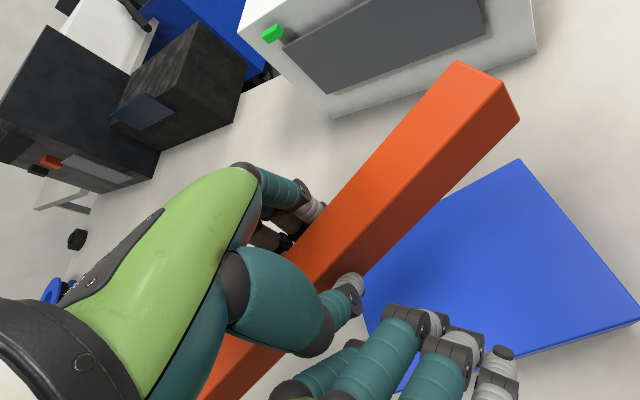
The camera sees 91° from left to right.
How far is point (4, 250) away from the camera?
2688 millimetres

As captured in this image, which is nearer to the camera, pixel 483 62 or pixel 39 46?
pixel 483 62

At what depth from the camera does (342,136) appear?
0.623 metres

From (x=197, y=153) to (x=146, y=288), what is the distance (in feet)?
3.222

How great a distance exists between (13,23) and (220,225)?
425.0 cm

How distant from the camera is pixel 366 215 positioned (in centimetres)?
16.0

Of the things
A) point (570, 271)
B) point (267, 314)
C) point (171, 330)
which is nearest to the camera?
point (171, 330)

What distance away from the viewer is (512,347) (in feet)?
0.875

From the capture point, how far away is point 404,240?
1.179 feet

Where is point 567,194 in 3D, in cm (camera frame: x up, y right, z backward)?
(0.6, 28.6, -36.6)

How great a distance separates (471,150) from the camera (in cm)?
15.5

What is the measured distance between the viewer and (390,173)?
0.158m

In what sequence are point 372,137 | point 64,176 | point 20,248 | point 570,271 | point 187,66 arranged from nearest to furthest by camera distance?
point 570,271 → point 372,137 → point 187,66 → point 64,176 → point 20,248

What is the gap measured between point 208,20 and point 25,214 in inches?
96.03

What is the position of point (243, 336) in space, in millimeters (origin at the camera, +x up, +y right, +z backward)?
(-43, -24, -101)

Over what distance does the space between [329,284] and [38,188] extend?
3764 millimetres

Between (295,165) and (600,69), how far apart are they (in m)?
0.499

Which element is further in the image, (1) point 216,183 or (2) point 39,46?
(2) point 39,46

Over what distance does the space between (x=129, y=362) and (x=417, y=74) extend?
21.30 inches

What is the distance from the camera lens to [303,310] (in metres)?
0.108

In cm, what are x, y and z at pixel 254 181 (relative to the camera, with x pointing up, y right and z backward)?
(0.8, -2.7, -13.2)

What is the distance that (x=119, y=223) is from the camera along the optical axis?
1165mm
